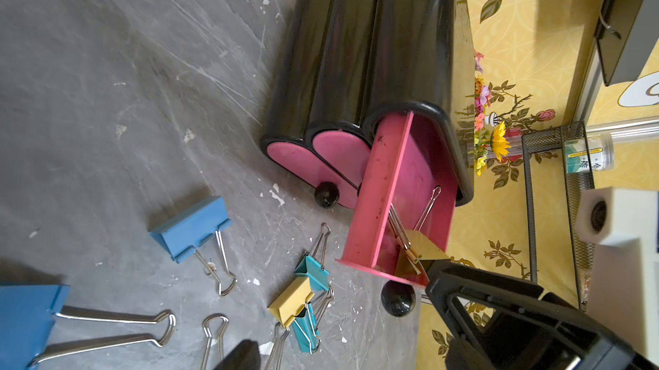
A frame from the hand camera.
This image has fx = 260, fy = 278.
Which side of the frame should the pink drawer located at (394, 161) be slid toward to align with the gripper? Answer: left
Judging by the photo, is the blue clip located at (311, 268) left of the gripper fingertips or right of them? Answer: left
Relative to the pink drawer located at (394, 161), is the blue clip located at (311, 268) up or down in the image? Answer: down
